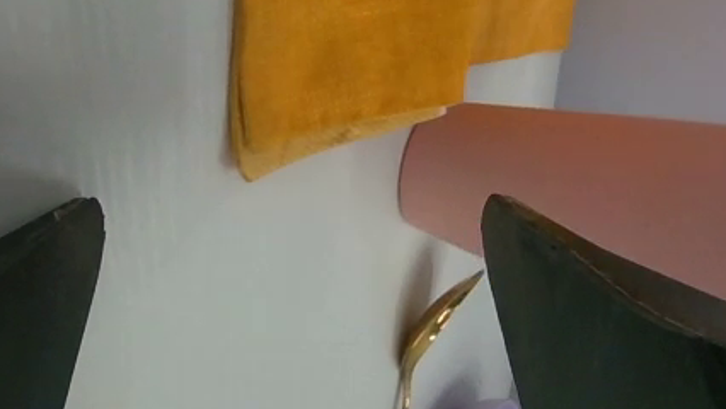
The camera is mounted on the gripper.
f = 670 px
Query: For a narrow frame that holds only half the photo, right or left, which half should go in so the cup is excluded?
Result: left
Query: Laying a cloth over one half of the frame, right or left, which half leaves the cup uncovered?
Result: left
